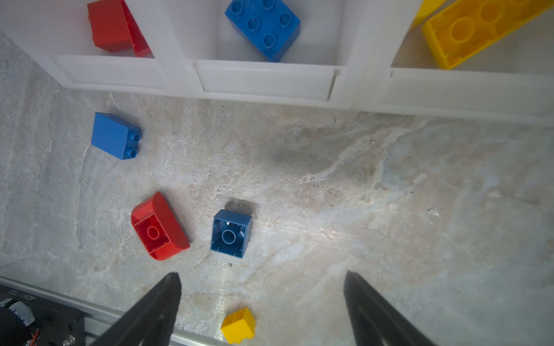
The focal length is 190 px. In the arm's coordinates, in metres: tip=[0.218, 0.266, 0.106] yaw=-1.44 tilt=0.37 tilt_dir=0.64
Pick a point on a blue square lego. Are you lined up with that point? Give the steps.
Blue square lego: at (231, 224)
Where the gripper would land: (286, 215)
Offset right in the image ~ -0.052 m
Offset up in the image ~ -0.008 m
Image right, in the arm's axes = (cos(yaw), sin(yaw)) = (cos(-1.44), sin(-1.44)) = (0.130, -0.991)
Image up, in the arm's axes = (-sin(yaw), cos(yaw)) = (0.991, 0.130)
Move = offset right * image right + offset up * image up = -0.052 * (0.130, -0.991) + (-0.008) * (0.991, 0.130) = (-0.015, 0.050) m
Target = tip + move = (0.218, 0.266) + (-0.015, 0.050) = (0.203, 0.316) m
Length of the move = sqrt((-0.015)**2 + 0.050**2) = 0.052 m
Lined up (within 0.02 m)? 0.052 >= 0.02, so no
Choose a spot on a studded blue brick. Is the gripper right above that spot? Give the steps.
Studded blue brick: at (116, 136)
Where the gripper would land: (286, 215)
Offset right in the image ~ -0.164 m
Offset up in the image ~ 0.070 m
Image right, in the arm's axes = (cos(yaw), sin(yaw)) = (cos(-1.44), sin(-1.44)) = (0.130, -0.991)
Image up, in the arm's axes = (-sin(yaw), cos(yaw)) = (0.991, 0.130)
Move = offset right * image right + offset up * image up = -0.164 * (0.130, -0.991) + 0.070 * (0.991, 0.130) = (0.048, 0.172) m
Target = tip + move = (0.218, 0.266) + (0.048, 0.172) = (0.266, 0.438) m
Length of the move = sqrt(0.048**2 + 0.172**2) = 0.179 m
Lined up (within 0.02 m)? 0.179 >= 0.02, so no
